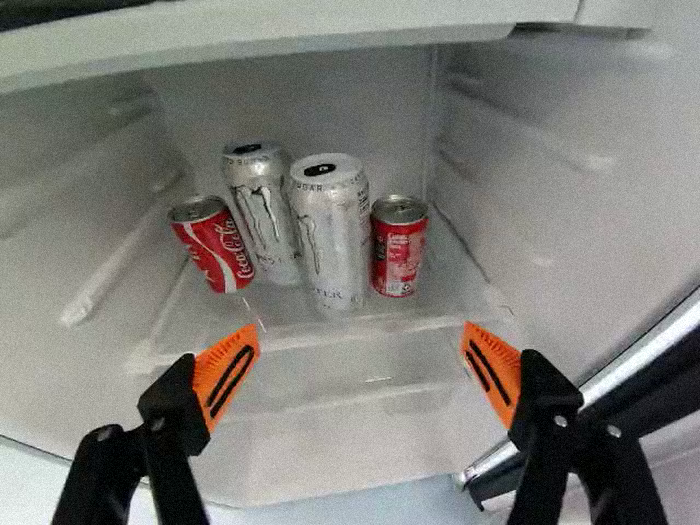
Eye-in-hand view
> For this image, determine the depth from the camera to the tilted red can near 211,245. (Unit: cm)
27.2 cm.
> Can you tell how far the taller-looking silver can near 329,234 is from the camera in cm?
20.8 cm.
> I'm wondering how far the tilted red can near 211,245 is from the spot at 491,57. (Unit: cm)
34.2 cm.
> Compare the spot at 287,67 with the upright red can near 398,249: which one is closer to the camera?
The upright red can near 398,249.
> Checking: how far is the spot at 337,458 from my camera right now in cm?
50.5 cm.
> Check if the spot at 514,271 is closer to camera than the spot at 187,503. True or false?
False.
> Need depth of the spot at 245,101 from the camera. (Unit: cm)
34.3 cm.
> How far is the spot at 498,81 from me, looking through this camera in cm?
25.2 cm.
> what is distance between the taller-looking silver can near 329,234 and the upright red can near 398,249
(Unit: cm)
7.9 cm.
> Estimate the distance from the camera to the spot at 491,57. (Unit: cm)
25.4 cm.
